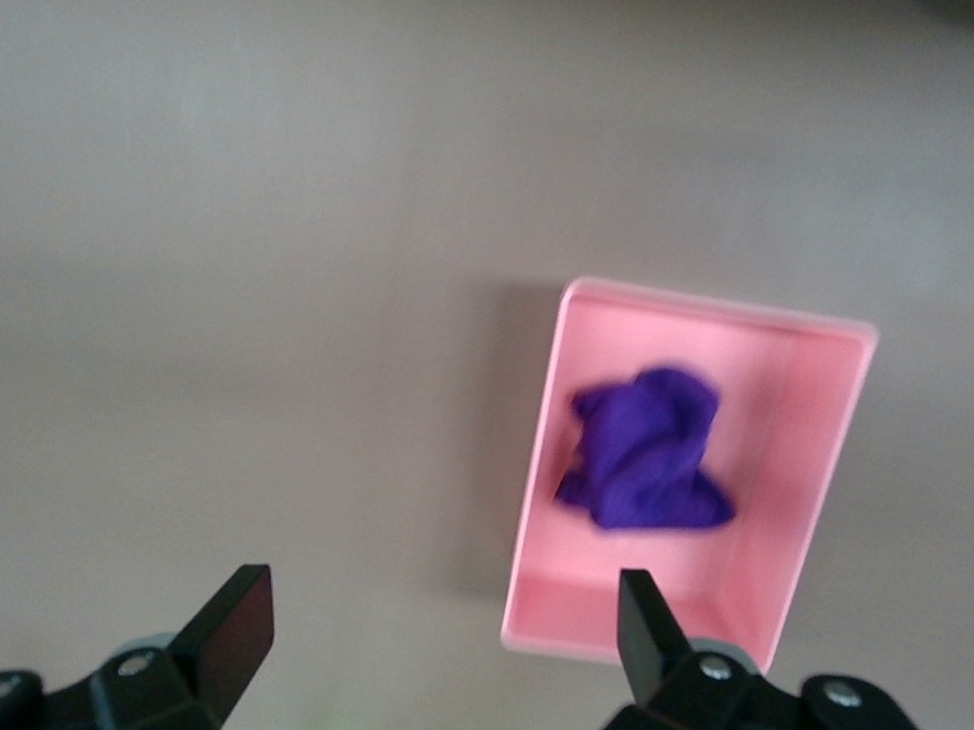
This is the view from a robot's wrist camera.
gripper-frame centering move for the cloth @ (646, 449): right: 152 mm and down: 55 mm
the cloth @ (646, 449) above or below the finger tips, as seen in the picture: above
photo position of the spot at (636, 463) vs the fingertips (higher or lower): higher
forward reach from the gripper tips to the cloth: 356 mm
